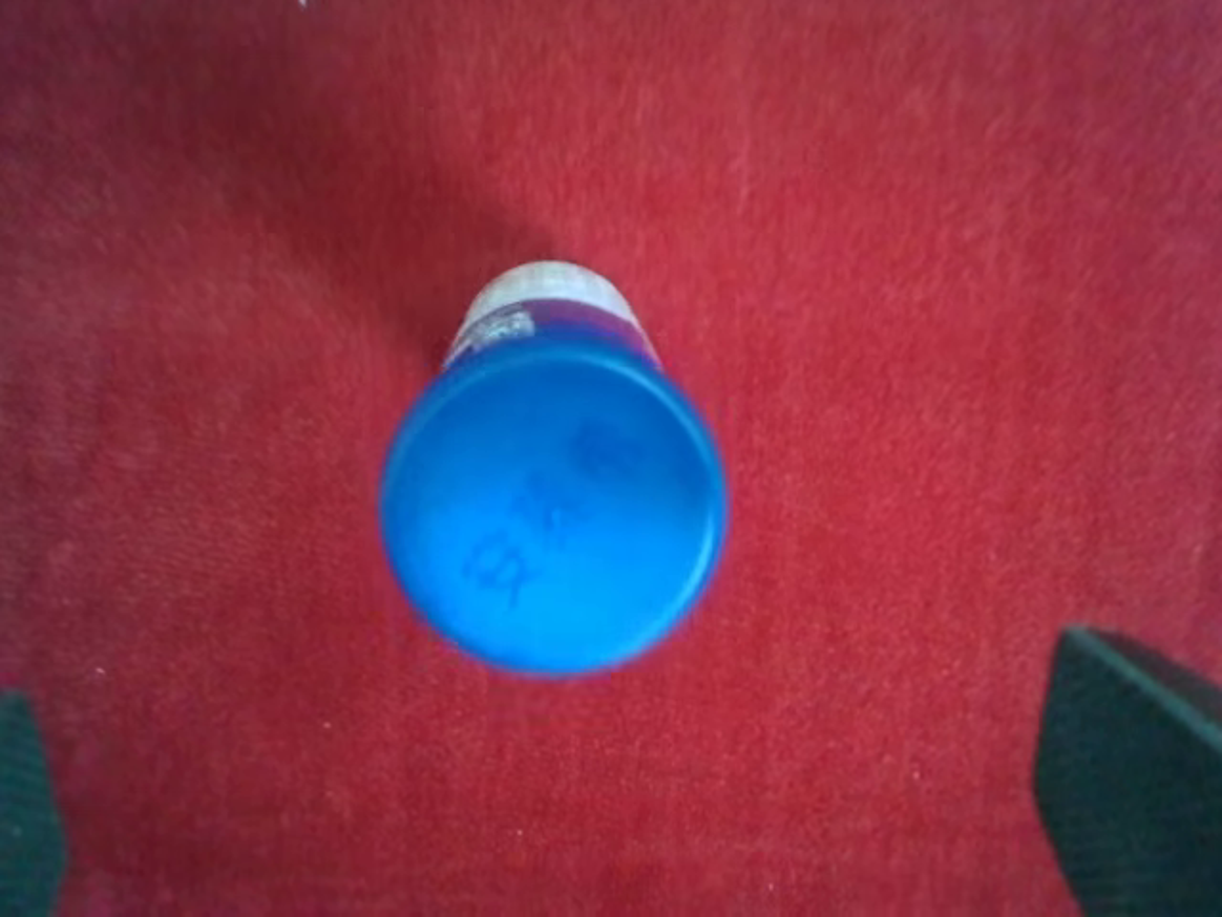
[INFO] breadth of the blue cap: 49 mm.
